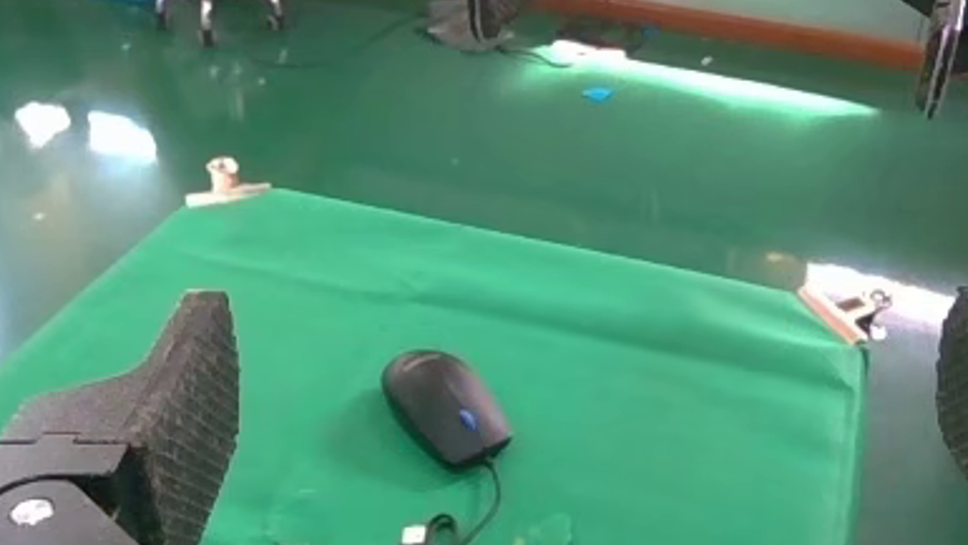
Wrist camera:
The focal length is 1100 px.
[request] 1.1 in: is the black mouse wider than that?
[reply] yes
